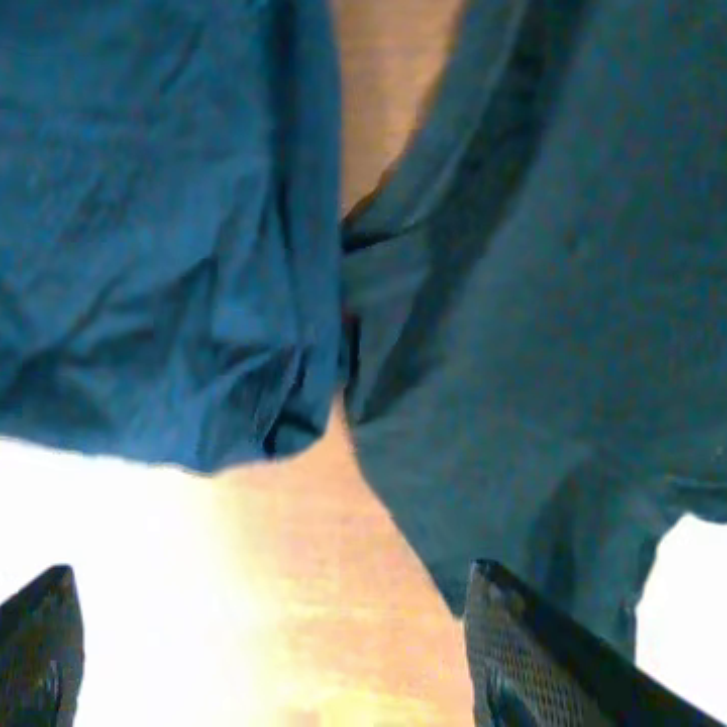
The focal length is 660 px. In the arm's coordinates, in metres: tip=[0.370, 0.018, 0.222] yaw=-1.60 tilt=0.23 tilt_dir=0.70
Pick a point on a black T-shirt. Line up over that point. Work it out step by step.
Black T-shirt: pixel (681, 263)
Spot straight below the gripper: (353, 304)
Offset right in the picture ≈ 0.143 m
Offset up in the picture ≈ 0.024 m
Picture right, in the arm's axes = (cos(yaw), sin(yaw)) = (cos(-1.60), sin(-1.60)) = (-0.029, -1.000)
Picture up, in the arm's axes = (-sin(yaw), cos(yaw)) = (1.000, -0.029)
Move = offset right × picture right + offset up × picture up = 0.143 × (-0.029, -1.000) + 0.024 × (1.000, -0.029) = (0.020, -0.144) m
New position = tip + move = (0.370, 0.018) + (0.020, -0.144) = (0.390, -0.126) m
Length of the move = √(0.020² + (-0.144)²) = 0.145 m
Already lined up (within 0.02 m)? 0.145 ≥ 0.02, so no
